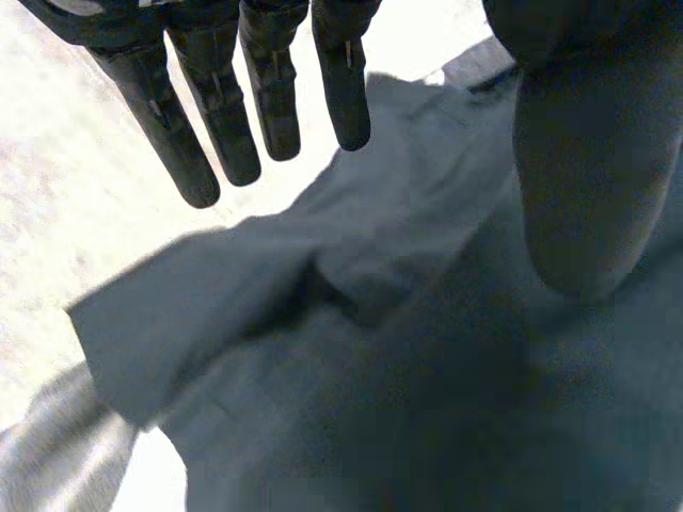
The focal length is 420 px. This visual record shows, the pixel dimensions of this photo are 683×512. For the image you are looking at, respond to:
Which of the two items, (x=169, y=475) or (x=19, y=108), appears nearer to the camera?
(x=169, y=475)

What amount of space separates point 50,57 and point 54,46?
16 mm

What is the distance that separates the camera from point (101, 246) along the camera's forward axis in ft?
2.021

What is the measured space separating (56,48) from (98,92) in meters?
0.069

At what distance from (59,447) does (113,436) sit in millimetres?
42

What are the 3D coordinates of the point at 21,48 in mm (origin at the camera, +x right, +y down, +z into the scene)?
(-419, -276, 544)

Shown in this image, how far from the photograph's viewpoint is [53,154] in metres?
0.573

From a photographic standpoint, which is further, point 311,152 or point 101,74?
point 311,152

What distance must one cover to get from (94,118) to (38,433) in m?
0.461

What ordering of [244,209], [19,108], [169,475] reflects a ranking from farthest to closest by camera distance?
[244,209] > [19,108] > [169,475]

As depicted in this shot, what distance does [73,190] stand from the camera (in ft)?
1.935

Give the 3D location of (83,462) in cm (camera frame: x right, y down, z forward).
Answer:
(-17.5, 13.7, 28.1)

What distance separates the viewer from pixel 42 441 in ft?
0.964

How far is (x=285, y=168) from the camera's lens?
0.749 meters

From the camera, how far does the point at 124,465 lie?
0.891 feet

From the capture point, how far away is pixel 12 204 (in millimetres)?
557

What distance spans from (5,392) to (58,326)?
10.6cm

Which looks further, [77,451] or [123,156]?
[123,156]

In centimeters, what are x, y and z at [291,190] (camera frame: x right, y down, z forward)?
(-7.4, -10.1, 61.4)

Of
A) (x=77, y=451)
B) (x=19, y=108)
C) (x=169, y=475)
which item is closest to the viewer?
(x=169, y=475)

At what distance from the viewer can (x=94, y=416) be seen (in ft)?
1.020

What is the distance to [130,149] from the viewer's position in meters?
0.621

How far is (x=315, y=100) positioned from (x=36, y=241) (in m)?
0.494
